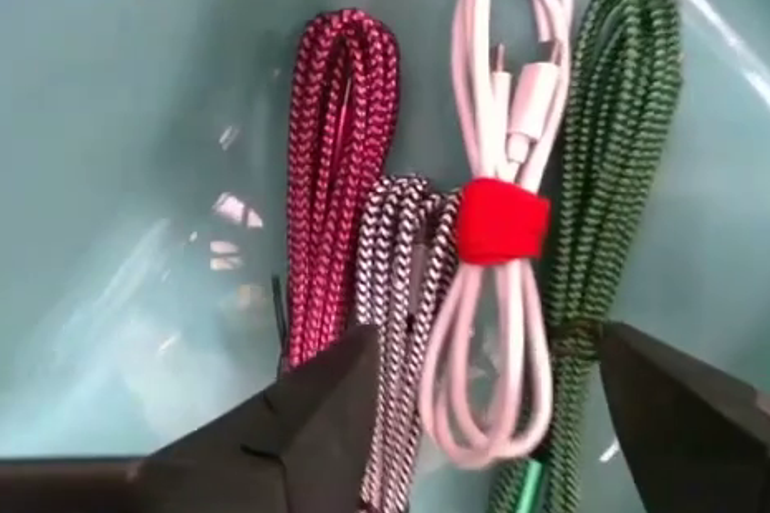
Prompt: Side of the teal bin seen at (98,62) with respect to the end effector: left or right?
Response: Left

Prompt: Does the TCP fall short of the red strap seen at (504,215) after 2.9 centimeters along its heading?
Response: No

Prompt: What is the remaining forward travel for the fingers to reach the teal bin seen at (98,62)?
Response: Approximately 32 millimeters

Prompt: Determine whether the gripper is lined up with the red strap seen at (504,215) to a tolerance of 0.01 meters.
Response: No

